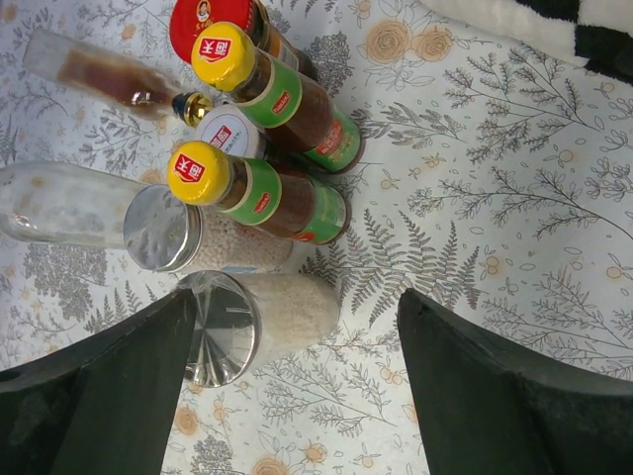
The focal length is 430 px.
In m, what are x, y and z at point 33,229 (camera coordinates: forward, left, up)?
(0.256, 0.176, 0.005)

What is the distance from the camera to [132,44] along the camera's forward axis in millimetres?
501

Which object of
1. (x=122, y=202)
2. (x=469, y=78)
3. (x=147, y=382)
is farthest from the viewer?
(x=469, y=78)

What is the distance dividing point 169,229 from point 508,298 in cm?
25.4

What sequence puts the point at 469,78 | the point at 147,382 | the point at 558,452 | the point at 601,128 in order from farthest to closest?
the point at 469,78, the point at 601,128, the point at 147,382, the point at 558,452

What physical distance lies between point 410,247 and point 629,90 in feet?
0.622

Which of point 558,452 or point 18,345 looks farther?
point 18,345

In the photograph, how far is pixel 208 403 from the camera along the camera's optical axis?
1.394 feet

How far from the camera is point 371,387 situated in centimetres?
36.5

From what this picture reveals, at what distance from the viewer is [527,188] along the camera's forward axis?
332mm

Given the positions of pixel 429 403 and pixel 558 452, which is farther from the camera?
pixel 429 403

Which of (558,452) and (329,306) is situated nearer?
(558,452)

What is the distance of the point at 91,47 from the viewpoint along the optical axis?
0.513m

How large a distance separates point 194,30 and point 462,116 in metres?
0.217

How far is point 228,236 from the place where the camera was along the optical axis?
306mm

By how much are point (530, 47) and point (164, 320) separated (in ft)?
1.148

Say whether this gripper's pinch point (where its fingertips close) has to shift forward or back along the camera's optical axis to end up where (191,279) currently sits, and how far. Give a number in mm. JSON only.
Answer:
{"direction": "forward", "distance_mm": 107}

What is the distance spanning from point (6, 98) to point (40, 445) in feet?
2.305

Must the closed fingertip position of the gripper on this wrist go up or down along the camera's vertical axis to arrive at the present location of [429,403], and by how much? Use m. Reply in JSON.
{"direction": "down", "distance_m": 0.024}

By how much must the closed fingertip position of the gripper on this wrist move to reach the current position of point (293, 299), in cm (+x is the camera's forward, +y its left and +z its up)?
(16.4, 1.0, -2.5)

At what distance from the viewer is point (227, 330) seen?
0.245 m

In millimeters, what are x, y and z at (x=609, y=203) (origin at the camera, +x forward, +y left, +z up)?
(312, -208, 24)

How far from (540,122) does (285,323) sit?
0.245 metres

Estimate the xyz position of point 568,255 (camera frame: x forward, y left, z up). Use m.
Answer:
(0.319, -0.183, -0.014)

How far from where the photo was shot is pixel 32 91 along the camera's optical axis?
22.31 inches

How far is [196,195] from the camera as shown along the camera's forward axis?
21.7 cm

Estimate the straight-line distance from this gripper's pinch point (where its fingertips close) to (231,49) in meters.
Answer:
0.135
